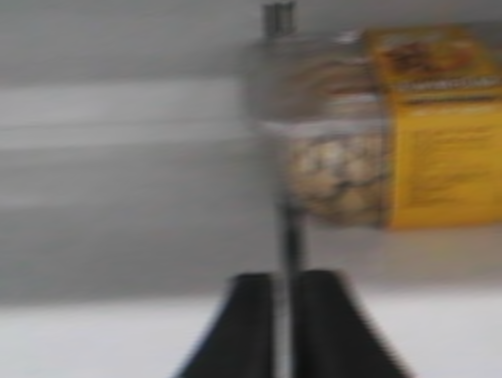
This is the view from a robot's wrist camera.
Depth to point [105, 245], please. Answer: 54.5 cm
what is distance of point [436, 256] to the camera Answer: 50.1 cm
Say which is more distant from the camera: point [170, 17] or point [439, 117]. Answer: point [170, 17]
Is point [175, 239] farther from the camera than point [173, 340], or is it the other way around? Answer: point [175, 239]
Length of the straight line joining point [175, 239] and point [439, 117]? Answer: 19.0 cm
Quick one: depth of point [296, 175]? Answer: 51.8 cm
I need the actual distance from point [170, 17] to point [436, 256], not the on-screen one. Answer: 26.7 cm
